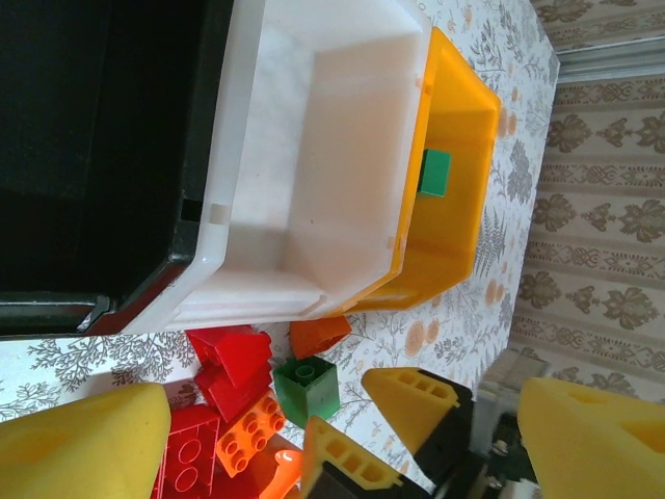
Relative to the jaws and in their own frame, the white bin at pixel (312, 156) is 0.018 metres left, 0.012 metres up and 0.191 metres forward.
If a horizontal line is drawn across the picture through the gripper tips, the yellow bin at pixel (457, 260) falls above it.
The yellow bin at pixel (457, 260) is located 0.247 metres from the end effector's fingertips.
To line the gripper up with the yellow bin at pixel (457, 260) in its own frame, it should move 0.094 metres right and 0.075 metres down.
